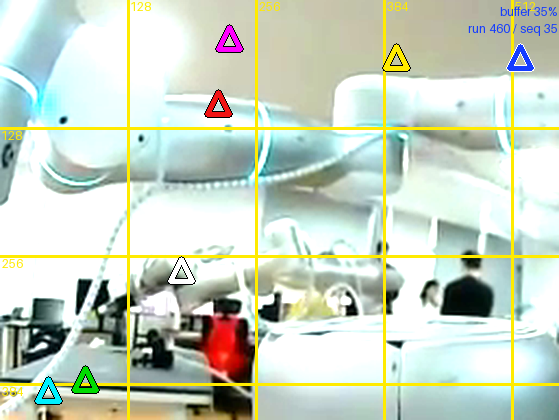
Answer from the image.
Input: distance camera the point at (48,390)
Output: 1.17 metres
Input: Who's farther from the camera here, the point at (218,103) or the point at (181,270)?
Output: the point at (181,270)
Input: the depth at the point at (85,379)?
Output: 1.28 metres
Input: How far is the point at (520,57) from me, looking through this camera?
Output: 2.46 metres
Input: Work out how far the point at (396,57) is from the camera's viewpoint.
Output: 2.81 metres
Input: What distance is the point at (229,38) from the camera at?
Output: 2.87 metres
